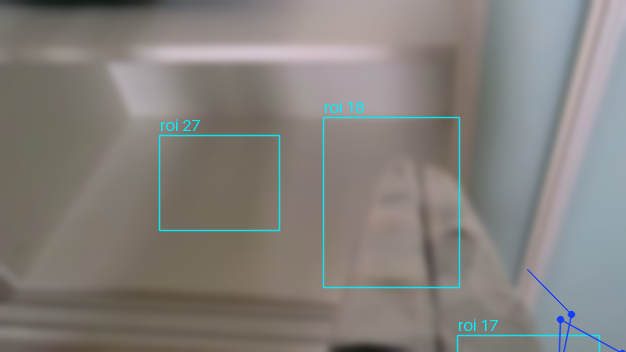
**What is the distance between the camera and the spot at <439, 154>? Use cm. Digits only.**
102.3

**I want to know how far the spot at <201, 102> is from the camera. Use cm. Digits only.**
118.2

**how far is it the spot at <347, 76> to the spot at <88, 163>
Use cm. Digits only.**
56.5

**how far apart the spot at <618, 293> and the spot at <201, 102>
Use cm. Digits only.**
91.7

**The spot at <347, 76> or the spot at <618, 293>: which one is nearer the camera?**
spot at <618, 293>

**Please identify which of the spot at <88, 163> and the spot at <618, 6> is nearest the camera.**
spot at <618, 6>

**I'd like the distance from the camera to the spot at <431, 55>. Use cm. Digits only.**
49.5

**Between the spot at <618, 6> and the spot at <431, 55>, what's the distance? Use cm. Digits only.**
17.7

